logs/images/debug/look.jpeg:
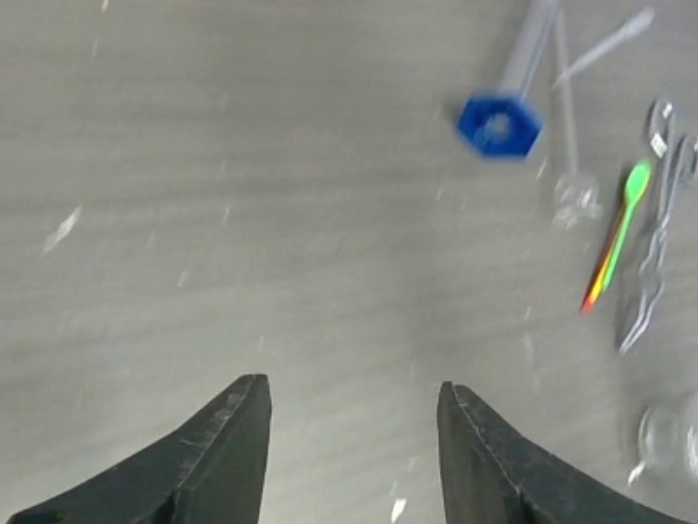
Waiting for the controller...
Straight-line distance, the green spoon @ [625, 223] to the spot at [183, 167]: 35.7 centimeters.
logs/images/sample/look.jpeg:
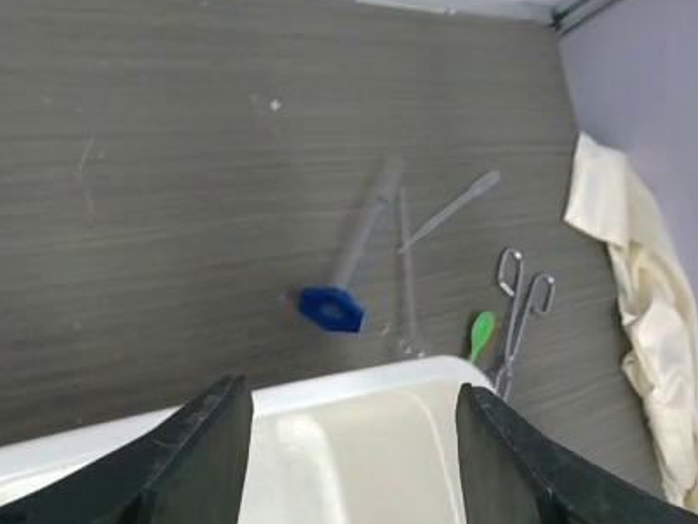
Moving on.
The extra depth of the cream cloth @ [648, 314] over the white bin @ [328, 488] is 21.1 centimeters.
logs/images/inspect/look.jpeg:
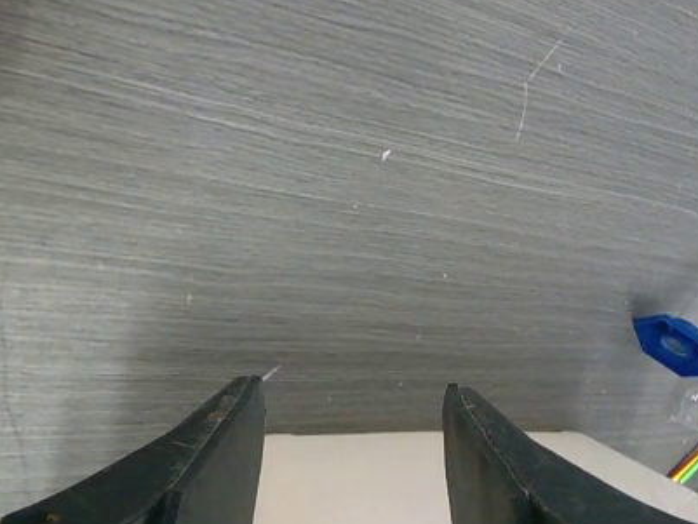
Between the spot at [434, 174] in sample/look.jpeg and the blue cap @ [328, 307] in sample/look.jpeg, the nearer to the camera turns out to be the blue cap @ [328, 307] in sample/look.jpeg.
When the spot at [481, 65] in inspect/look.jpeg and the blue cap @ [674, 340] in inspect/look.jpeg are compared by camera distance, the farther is the blue cap @ [674, 340] in inspect/look.jpeg.
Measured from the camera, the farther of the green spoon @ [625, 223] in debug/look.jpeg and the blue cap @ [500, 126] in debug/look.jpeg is the green spoon.
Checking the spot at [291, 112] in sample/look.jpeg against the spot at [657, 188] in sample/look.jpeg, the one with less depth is the spot at [291, 112] in sample/look.jpeg.
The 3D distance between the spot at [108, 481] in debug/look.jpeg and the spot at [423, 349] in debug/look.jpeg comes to 35.1 centimeters.
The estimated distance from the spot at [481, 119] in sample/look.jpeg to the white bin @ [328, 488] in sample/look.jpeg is 40.3 centimeters.
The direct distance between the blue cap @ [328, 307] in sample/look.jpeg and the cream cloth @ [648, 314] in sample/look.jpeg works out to 39.9 centimeters.
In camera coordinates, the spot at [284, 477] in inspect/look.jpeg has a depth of 29.2 centimeters.
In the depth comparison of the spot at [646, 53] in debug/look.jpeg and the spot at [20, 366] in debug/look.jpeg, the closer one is the spot at [20, 366] in debug/look.jpeg.
